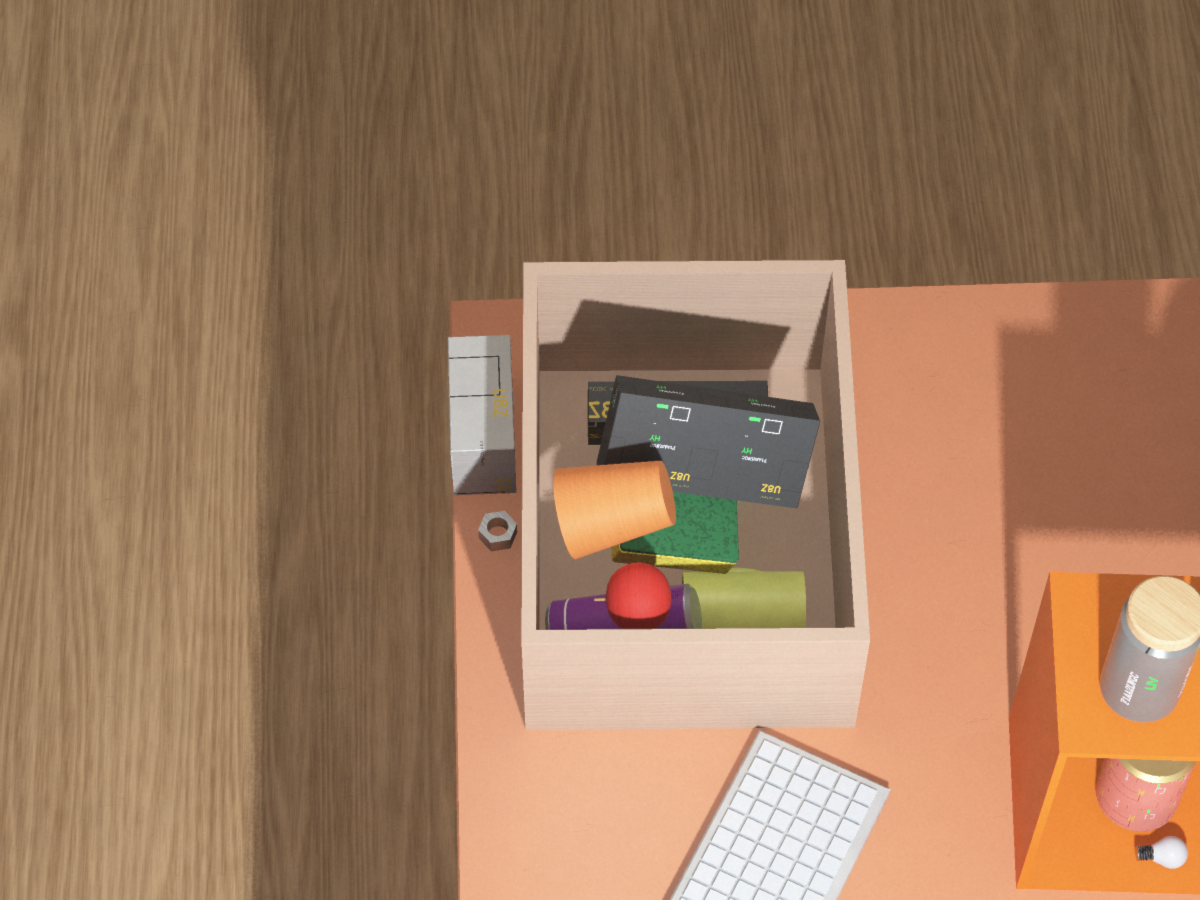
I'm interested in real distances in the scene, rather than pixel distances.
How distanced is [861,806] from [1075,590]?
315mm

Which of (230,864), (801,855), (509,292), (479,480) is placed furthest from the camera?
(509,292)

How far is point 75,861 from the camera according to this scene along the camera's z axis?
3.292 m

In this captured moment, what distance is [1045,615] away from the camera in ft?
7.892

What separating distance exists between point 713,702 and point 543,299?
42.3 centimetres

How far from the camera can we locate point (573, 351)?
109.81 inches

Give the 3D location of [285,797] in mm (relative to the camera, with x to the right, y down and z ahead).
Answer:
(-365, 403, 3334)

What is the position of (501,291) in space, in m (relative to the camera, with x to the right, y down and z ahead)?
(-0.127, -0.204, 3.707)

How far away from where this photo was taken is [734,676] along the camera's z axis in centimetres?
253.1

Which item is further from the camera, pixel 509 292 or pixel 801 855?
pixel 509 292

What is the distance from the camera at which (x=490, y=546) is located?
270.8 centimetres

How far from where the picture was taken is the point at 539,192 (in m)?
3.790

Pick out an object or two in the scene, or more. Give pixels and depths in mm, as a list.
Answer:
- bulb [1164, 852]: 2522 mm
- box [712, 439]: 2573 mm

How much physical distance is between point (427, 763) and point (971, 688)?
35.82 inches

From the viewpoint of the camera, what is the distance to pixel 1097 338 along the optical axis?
284.4 cm

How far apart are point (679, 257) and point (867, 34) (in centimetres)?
45.6

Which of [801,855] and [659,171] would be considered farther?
[659,171]

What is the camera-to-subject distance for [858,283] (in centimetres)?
371.4
